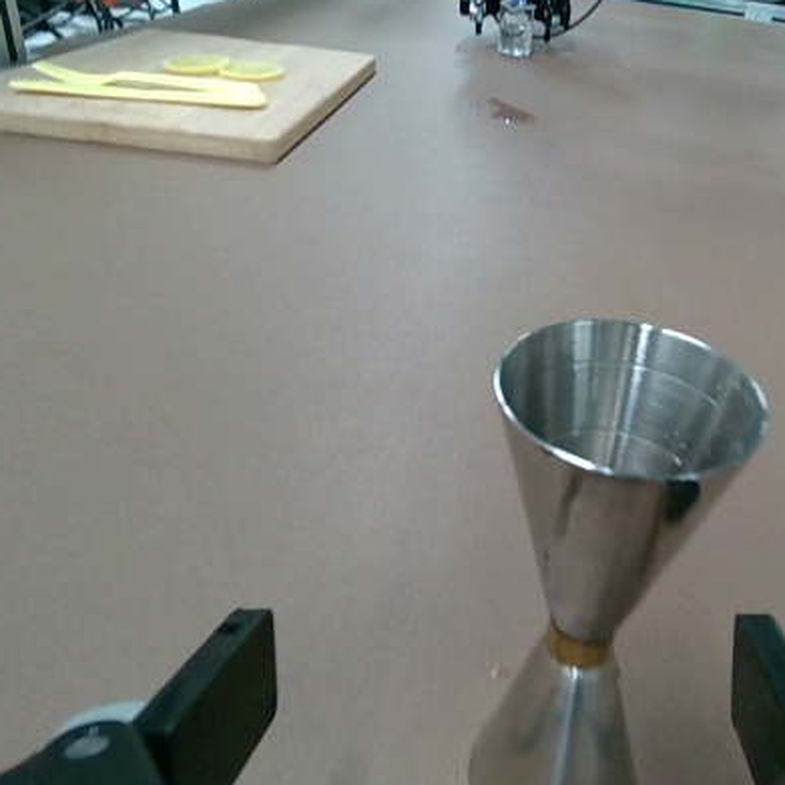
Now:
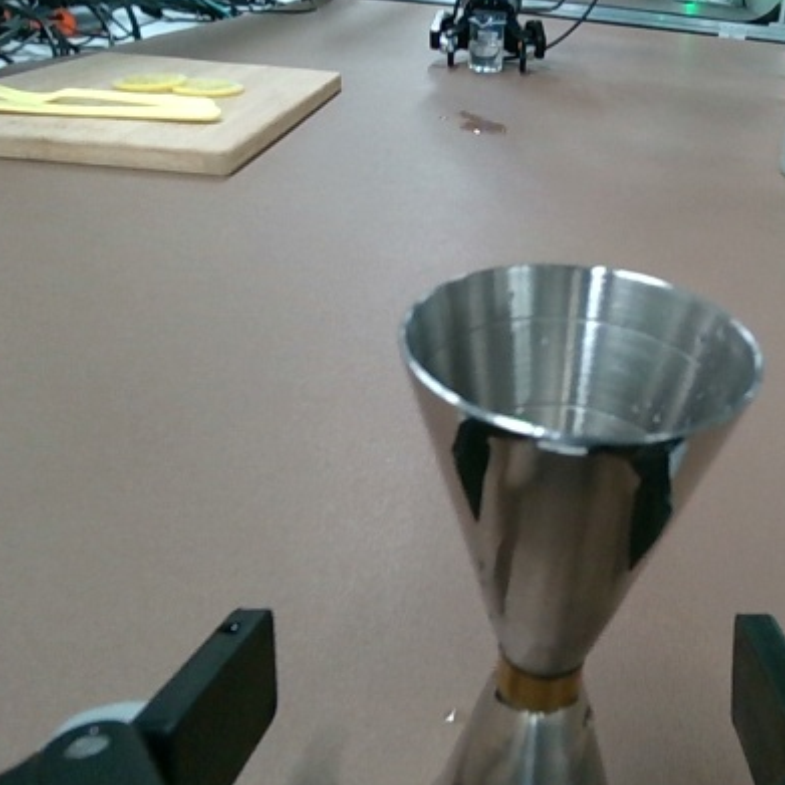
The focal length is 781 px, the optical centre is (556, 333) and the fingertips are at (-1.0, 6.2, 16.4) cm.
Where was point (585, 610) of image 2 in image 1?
[618, 595]
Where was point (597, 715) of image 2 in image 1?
[623, 675]
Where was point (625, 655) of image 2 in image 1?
[642, 626]
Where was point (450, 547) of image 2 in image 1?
[484, 534]
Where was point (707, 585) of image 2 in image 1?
[715, 572]
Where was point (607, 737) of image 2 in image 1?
[628, 695]
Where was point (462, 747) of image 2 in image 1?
[514, 696]
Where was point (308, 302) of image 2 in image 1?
[354, 294]
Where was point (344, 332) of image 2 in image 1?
[388, 325]
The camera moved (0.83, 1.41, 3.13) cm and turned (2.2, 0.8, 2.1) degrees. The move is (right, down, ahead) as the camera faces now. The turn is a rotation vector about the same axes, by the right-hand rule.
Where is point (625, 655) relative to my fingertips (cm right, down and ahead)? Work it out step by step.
Same point in image 1: (642, 626)
Lens distortion: small
Without the rotation = (642, 626) rotated by (-2.2, -0.8, -2.1) degrees = (644, 657)
Shift in x = 644 - 625 = 19 px
Pixels from centre = 644 - 556 = 88 px
Depth = (focal length * move right - pixels from centre * move ahead) / shift = (781 * 0.83 - 88 * 3.13) / 19 = (648.23 - 275.44) / 19 = 372.79 / 19 = 19.6 cm
Right of the camera = (x - centre x) * depth / focal length = (625 - 556) * 19.6 / 781 = 1.7 cm
Down from the camera = (y - centre y) * depth / focal length = (655 - 333) * 19.6 / 781 = 8.1 cm
From the fingertips = (right, down, depth) - fingertips = (1.7, 8.1, 19.6) - (-1.0, 6.2, 16.4) = (2.7, 1.9, 3.2) cm
Between the fingers? no
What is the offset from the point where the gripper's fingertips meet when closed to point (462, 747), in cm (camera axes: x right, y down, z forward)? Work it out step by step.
Same point in image 1: (514, 696)
Lens distortion: small
Without the rotation = (514, 696) rotated by (-2.2, -0.8, -2.1) degrees = (516, 735)
Shift in x = 516 - 462 = 54 px
Pixels from centre = 516 - 556 = -40 px
Depth = (focal length * move right - pixels from centre * move ahead) / shift = (781 * 0.83 - (-40) * 3.13) / 54 = (648.23 - (-125.2)) / 54 = 773.43 / 54 = 14.3 cm
Right of the camera = (x - centre x) * depth / focal length = (462 - 556) * 14.3 / 781 = -1.7 cm
Down from the camera = (y - centre y) * depth / focal length = (747 - 333) * 14.3 / 781 = 7.6 cm
From the fingertips = (right, down, depth) - fingertips = (-1.7, 7.6, 14.3) - (-1.0, 6.2, 16.4) = (-0.7, 1.4, -2.1) cm
Between the fingers? maybe
